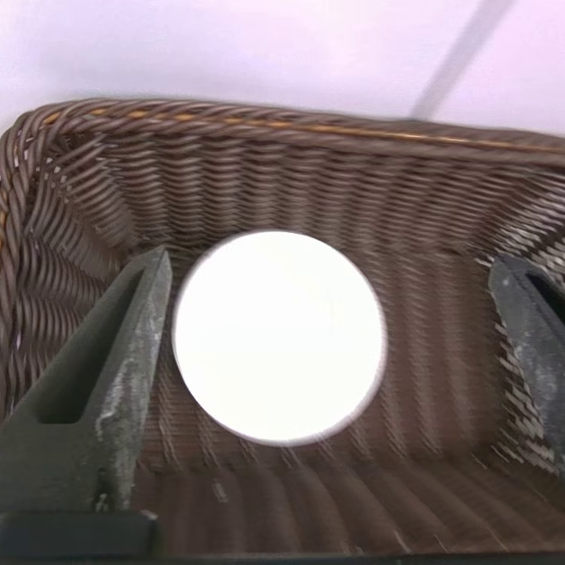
Quick check: width of the white round plastic reel near (278, 336)?
A. 7 cm
B. 11 cm
B
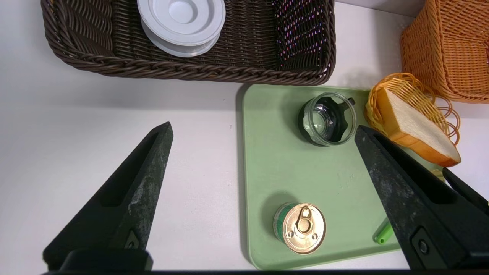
Quick check: width of the gold-lidded green food can near (299, 222)?
A. 7 cm
B. 2 cm
C. 4 cm
A
